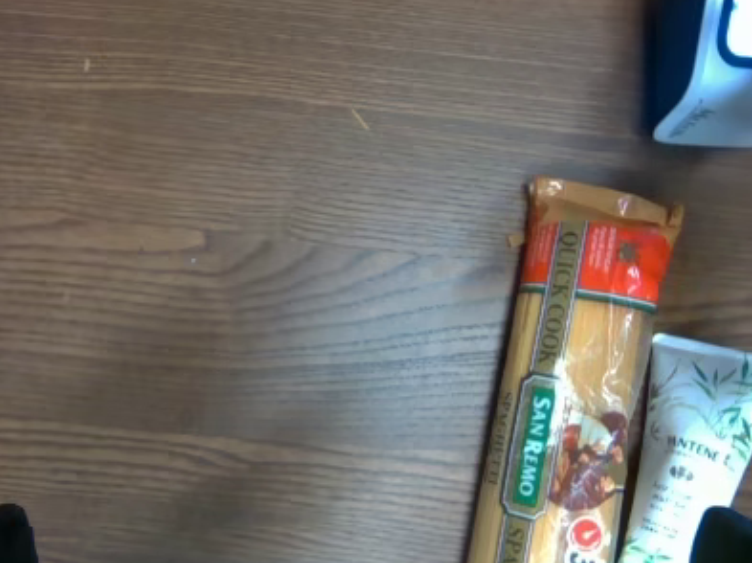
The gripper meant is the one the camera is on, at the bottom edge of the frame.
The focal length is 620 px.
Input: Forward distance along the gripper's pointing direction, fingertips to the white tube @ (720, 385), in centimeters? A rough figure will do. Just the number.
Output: 24
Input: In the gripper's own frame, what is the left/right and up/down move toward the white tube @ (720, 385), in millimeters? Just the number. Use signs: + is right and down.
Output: (213, 120)
